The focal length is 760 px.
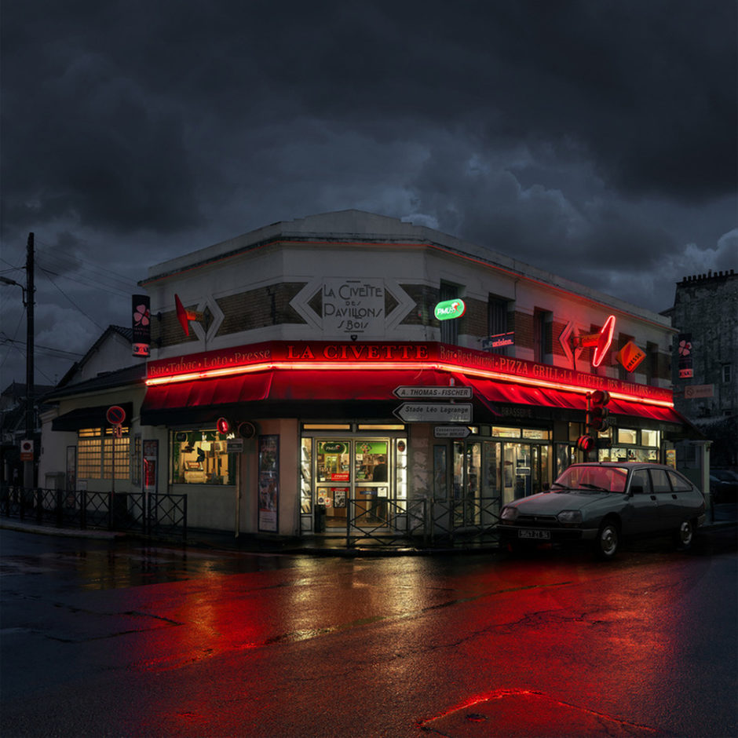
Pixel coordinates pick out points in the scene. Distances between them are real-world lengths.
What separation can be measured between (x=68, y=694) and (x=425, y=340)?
1363 cm

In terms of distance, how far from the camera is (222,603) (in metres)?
9.19

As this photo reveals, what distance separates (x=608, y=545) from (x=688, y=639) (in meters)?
5.72

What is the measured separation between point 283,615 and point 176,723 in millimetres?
3584

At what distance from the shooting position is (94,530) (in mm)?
19281

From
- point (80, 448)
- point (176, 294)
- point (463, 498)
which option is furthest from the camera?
point (80, 448)

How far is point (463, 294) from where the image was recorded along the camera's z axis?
1969cm

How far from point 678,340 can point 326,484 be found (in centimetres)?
1933

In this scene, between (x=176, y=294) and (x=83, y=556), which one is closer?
(x=83, y=556)

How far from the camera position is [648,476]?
14.0 m

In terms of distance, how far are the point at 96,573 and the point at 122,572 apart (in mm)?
389

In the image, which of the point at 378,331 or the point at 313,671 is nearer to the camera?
the point at 313,671

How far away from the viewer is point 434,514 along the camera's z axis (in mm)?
17656

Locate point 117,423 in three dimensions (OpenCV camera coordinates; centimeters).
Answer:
(-675, 146, 2031)

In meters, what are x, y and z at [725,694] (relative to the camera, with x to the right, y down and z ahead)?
(2.57, 2.35, 5.46)

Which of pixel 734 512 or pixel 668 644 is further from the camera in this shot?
pixel 734 512

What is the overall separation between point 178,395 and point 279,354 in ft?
12.0

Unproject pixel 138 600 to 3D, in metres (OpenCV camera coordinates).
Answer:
(-2.87, 2.88, 9.45)

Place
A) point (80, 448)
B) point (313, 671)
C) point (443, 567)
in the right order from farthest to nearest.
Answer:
point (80, 448), point (443, 567), point (313, 671)

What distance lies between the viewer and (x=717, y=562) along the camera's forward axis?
41.8 ft

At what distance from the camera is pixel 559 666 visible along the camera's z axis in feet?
20.1

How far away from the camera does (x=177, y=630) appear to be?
7641mm

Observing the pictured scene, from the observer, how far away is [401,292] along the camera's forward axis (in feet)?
60.2
